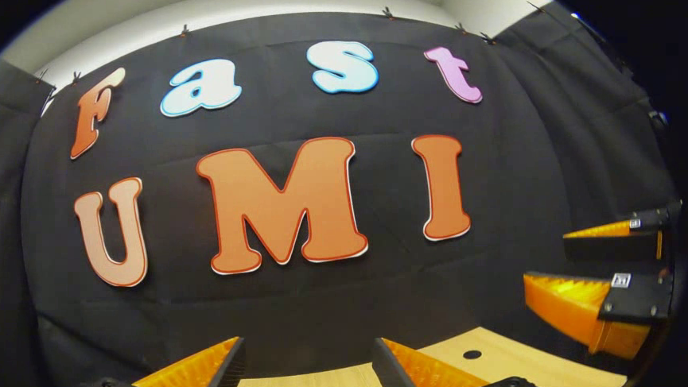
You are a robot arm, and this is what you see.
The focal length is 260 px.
The camera depth at the spot at (441,308) is 0.626 m.
From the lens, the black cloth wall located at (309,291) is about 0.570 m away.
The z-distance from the camera to the spot at (349,45) is 0.685 m.
The distance from the camera to the spot at (449,258) is 0.649 m.
